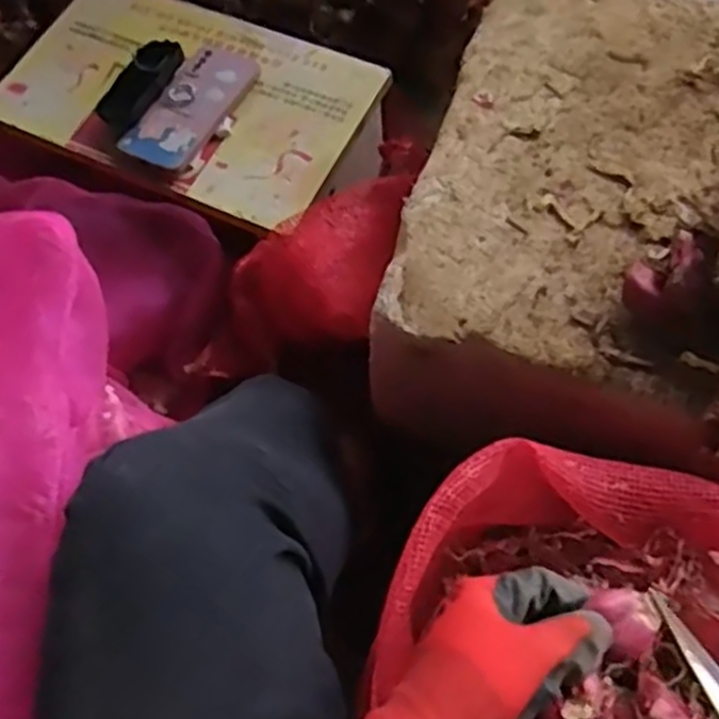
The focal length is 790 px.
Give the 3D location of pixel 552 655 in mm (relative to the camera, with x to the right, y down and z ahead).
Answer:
(87, 134, 356)

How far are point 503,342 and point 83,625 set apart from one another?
34.2 cm

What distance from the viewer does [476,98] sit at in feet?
2.174

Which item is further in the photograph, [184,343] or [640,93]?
[184,343]

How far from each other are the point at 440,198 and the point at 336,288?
11.4cm

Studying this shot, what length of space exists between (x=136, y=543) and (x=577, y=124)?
482 millimetres

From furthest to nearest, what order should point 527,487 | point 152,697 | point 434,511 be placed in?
point 527,487, point 434,511, point 152,697

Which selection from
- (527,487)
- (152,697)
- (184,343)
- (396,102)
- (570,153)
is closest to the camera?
(152,697)

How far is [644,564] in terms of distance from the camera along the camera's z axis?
486 millimetres

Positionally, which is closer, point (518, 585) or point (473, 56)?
point (518, 585)

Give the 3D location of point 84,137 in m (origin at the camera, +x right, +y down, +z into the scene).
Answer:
(-0.293, -0.236, 0.841)

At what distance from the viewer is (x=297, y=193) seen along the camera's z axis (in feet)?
2.585

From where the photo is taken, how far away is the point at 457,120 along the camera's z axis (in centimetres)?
65.6

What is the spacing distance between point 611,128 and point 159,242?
44.5 cm

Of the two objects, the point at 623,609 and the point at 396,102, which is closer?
the point at 623,609

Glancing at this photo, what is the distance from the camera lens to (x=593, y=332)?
55.9 cm

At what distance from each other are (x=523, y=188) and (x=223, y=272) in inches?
12.32

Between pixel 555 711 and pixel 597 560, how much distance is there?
16.4 cm

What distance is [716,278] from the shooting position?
0.525 m

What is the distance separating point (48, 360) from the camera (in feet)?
1.372

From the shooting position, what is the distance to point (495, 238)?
1.968 ft

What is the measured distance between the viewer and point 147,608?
340 mm

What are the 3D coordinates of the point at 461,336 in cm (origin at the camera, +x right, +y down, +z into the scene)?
(7.4, -1.7, 57.4)
